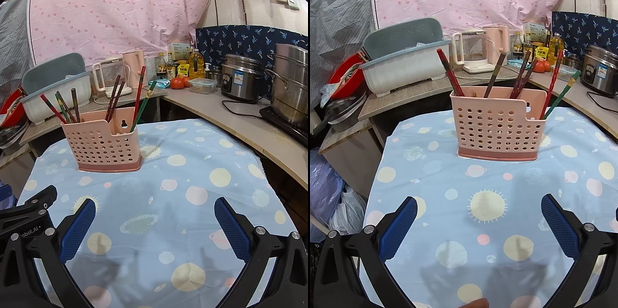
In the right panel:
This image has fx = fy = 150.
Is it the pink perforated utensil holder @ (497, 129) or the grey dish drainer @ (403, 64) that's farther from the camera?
The grey dish drainer
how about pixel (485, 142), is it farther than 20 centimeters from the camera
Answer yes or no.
Yes
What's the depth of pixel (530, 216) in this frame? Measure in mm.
About 231 millimeters
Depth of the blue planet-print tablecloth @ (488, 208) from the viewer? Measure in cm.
About 25.4 centimeters
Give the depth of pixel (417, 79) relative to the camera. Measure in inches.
About 23.5 inches
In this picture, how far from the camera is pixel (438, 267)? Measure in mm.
About 187 millimeters
